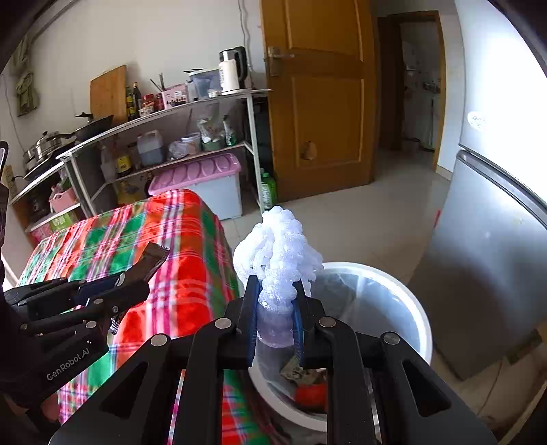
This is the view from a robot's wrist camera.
### What depth does the camera see the bin @ (x=403, y=291) at? No need to be exact.
Maybe 25 cm.

### Compare point (x=308, y=192) with point (x=117, y=246): which one is closer to the camera?
The closer one is point (x=117, y=246).

### depth check: point (x=418, y=141) beyond point (x=335, y=229)? Yes or no?
yes

### Guess how far point (x=221, y=183) is from the lens. No need to be exact.
I'd say 108 cm.

### Would point (x=346, y=212) be more than 60 cm from the camera in this shot? Yes or no?
yes

### How far does point (x=346, y=212) sit from the bin @ (x=403, y=291)? No need to be exact.
Just about 106 cm.

### From where this photo was taken, how far away is point (x=389, y=202)? No need to be exact.
132 cm from the camera.

